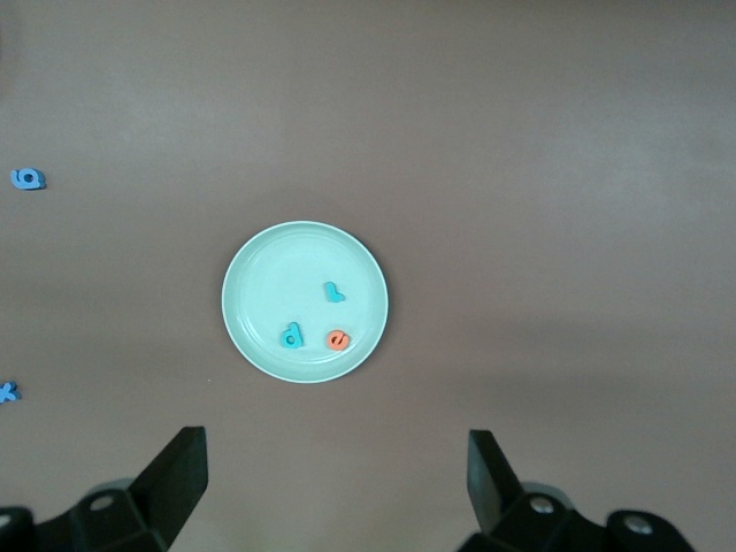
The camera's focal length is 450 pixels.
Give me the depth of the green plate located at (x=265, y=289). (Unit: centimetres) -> 54.6 centimetres
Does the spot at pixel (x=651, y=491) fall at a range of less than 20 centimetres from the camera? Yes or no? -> no
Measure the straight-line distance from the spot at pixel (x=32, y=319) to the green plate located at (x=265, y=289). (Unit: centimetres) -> 30.5 centimetres
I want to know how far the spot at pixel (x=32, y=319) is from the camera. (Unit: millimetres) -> 562 millimetres
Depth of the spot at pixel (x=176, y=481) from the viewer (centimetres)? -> 12.6 centimetres
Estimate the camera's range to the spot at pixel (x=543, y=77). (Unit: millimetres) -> 509 millimetres
